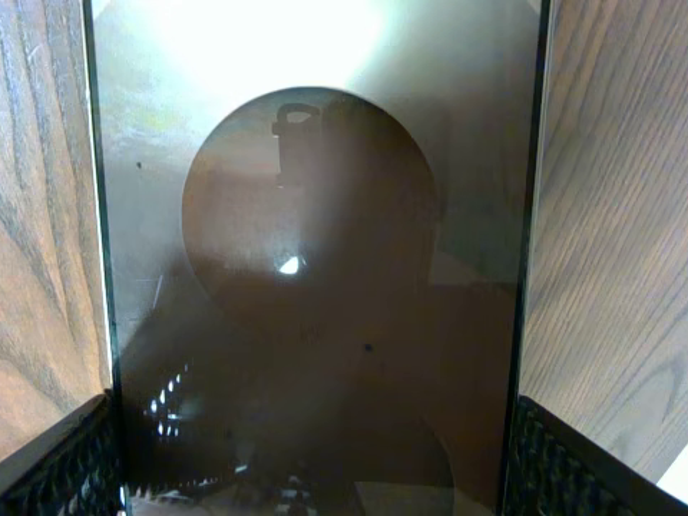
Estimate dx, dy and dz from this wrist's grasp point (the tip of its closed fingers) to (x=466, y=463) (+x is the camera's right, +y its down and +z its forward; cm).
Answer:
(3.0, 0.8, 0.1)

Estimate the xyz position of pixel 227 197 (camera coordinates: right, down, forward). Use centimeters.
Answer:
(-2.1, -1.1, 8.2)

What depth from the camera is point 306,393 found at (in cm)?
9.0

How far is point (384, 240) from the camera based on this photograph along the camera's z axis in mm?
86

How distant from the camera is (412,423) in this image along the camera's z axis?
92 millimetres

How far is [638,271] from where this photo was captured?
1.033 feet

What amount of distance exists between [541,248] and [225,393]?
235mm

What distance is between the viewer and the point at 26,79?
0.517ft

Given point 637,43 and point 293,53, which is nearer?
point 293,53

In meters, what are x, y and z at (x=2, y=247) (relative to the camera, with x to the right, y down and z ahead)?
(-0.144, -0.005, 0.188)

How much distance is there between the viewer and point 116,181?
3.18 inches

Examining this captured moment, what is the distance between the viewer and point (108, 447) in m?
0.083

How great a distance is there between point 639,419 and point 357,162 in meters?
0.484

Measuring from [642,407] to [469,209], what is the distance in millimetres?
449

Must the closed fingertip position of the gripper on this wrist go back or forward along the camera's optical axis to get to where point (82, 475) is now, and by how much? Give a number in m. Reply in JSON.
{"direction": "back", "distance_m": 0.020}

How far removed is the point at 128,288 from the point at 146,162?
0.077 feet

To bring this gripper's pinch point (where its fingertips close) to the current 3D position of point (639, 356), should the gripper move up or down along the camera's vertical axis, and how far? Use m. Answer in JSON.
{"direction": "down", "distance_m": 0.044}

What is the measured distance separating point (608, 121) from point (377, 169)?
20.8 cm

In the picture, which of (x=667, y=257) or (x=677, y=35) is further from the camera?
(x=667, y=257)

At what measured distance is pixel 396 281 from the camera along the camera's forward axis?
87mm

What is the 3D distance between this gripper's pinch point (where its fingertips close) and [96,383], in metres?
0.197

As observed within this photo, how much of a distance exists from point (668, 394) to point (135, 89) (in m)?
0.506

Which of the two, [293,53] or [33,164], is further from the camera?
[33,164]

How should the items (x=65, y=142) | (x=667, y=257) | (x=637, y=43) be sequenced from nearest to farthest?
(x=65, y=142), (x=637, y=43), (x=667, y=257)

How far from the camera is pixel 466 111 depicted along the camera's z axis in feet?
0.272

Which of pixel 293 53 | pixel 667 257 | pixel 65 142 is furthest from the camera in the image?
pixel 667 257

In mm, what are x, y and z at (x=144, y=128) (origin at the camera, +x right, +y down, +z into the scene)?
(-35, -23, 79)
